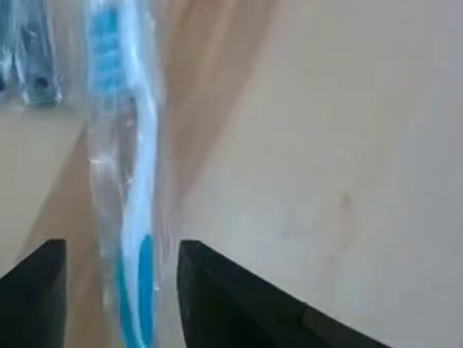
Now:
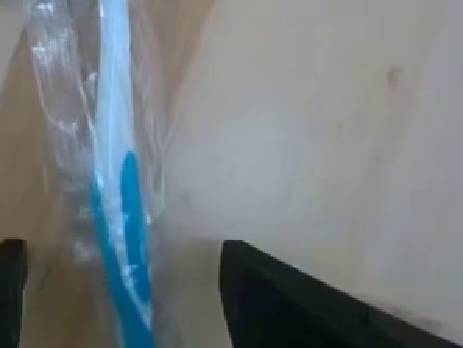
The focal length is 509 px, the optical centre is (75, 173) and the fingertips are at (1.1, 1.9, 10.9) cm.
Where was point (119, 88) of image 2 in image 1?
[146, 190]
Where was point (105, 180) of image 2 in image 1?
[128, 252]
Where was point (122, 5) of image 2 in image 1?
[154, 133]
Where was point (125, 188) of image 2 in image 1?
[142, 259]
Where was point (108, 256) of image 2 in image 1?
[125, 307]
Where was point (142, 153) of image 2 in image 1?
[156, 235]
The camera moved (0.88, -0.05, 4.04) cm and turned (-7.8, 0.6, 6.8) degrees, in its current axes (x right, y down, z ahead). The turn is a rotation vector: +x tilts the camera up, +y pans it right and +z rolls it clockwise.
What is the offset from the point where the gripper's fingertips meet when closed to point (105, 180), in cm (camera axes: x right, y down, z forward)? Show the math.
In image 1: (128, 252)
Lens distortion: small
Corrected for the turn = (128, 252) rotated by (7.8, -0.6, -6.8) degrees = (127, 176)
Shift in x = 127 - 105 = 22 px
Pixels from centre = 127 - 75 = 52 px
Depth = (focal length * move right - pixels from centre * move ahead) / shift = (509 * 0.88 - 52 * 4.04) / 22 = (447.92 - 210.08) / 22 = 237.84 / 22 = 10.8 cm
Right of the camera = (x - centre x) * depth / focal length = (105 - 75) * 10.8 / 509 = 0.6 cm
Down from the camera = (y - centre y) * depth / focal length = (180 - 173) * 10.8 / 509 = 0.1 cm
Offset = (right, down, depth) - fingertips = (0.6, 0.1, 10.8) - (1.1, 1.9, 10.9) = (-0.5, -1.8, -0.1) cm
Between the fingers? maybe
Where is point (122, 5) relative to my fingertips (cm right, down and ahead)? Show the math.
In image 1: (154, 133)
Lens distortion: small
Corrected for the turn = (154, 133) rotated by (7.8, -0.6, -6.8) degrees = (141, 53)
Shift in y = 53 - 5 = 48 px
Pixels from centre = 53 - 173 = -120 px
Depth = (focal length * move down - pixels from centre * move ahead) / shift = (509 * (-0.05) - (-120) * 4.04) / 48 = (-25.45 - (-484.8)) / 48 = 459.35 / 48 = 9.6 cm
Right of the camera = (x - centre x) * depth / focal length = (122 - 75) * 9.6 / 509 = 0.9 cm
Down from the camera = (y - centre y) * depth / focal length = (5 - 173) * 9.6 / 509 = -3.2 cm
Offset = (right, down, depth) - fingertips = (0.9, -3.2, 9.6) - (1.1, 1.9, 10.9) = (-0.2, -5.1, -1.3) cm
Between the fingers? no
